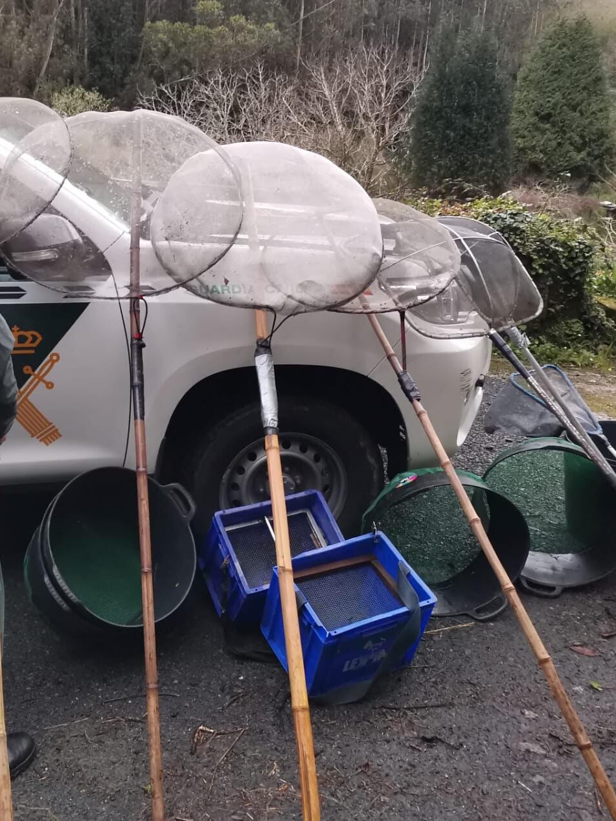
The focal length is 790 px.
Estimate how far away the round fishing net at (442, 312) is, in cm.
355.5
